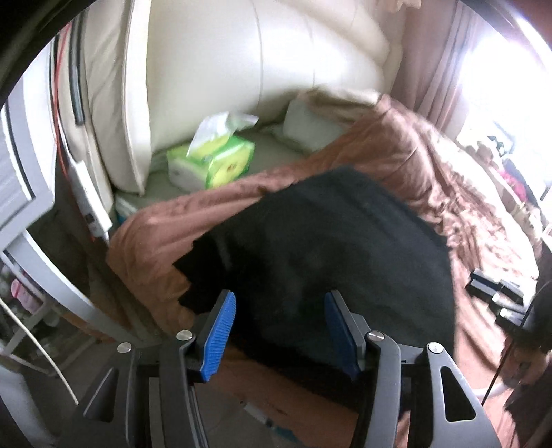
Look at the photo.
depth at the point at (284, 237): 18.6 centimetres
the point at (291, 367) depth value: 14.9 centimetres
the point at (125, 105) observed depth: 18.3 centimetres
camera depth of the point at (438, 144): 78.2 centimetres
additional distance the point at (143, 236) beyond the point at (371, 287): 6.2 centimetres
